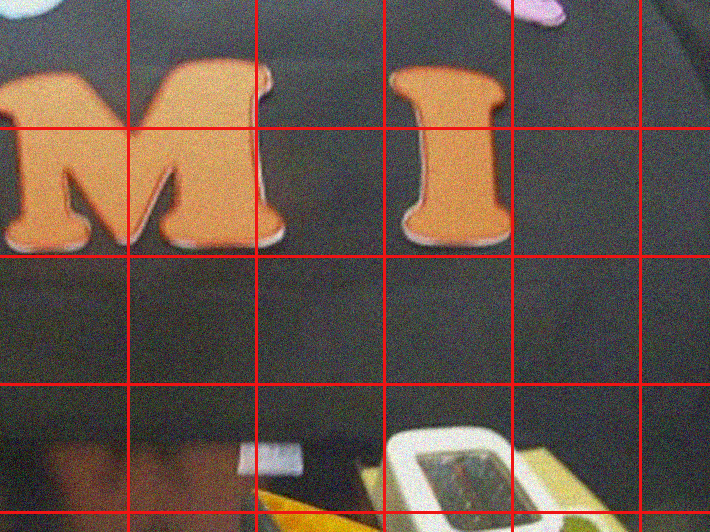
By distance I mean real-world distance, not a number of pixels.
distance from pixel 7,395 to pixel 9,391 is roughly 0.3 inches
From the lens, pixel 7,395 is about 27.8 inches away.
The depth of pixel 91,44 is 26.2 inches.
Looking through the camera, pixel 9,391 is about 27.7 inches away.
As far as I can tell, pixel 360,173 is 30.1 inches from the camera.
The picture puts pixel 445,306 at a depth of 31.8 inches.
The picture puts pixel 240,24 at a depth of 27.8 inches.
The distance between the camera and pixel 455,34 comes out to 30.6 inches.
